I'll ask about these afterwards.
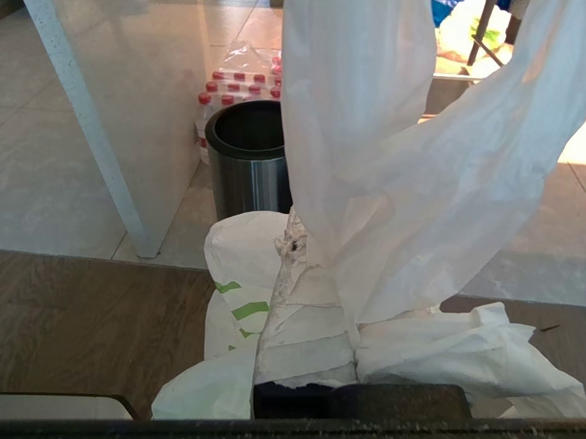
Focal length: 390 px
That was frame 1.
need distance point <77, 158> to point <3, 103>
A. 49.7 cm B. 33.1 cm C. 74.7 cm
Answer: A
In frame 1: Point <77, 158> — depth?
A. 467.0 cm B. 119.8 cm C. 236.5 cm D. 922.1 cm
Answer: B
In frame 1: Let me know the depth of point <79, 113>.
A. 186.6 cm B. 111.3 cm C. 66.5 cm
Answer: C
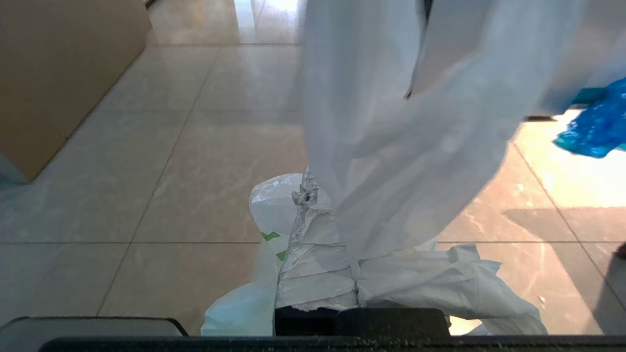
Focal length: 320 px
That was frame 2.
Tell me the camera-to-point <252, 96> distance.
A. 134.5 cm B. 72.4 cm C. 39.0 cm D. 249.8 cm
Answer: A
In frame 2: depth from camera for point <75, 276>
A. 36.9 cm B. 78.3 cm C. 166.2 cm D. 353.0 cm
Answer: B
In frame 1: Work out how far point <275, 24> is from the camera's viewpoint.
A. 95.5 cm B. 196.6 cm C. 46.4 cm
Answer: B
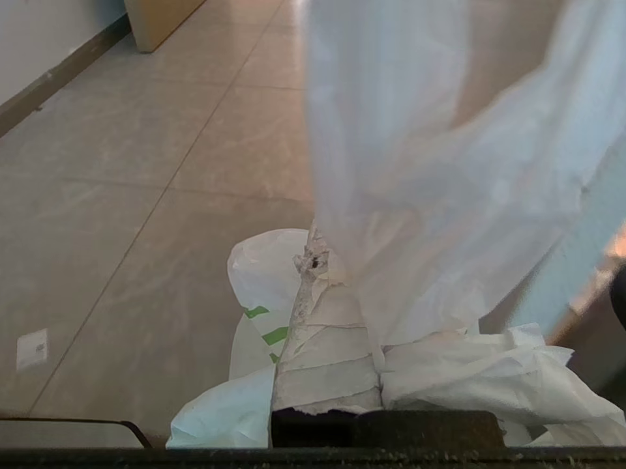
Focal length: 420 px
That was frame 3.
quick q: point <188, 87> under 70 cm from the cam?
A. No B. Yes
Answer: A
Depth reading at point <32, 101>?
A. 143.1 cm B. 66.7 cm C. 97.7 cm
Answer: A
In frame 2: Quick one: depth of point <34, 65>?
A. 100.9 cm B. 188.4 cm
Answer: A
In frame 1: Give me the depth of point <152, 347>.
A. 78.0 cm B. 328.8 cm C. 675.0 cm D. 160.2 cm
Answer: A
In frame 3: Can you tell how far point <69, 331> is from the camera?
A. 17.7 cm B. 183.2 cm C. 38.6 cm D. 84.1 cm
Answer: D
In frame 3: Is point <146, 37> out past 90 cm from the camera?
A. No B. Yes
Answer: B
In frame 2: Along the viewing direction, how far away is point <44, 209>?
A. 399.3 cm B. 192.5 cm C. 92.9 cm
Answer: C
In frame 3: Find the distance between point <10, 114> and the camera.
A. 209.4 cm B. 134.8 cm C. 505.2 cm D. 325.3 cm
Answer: B
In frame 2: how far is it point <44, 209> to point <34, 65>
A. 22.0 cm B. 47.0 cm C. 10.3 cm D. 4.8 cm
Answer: B
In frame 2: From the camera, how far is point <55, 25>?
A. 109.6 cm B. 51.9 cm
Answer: A
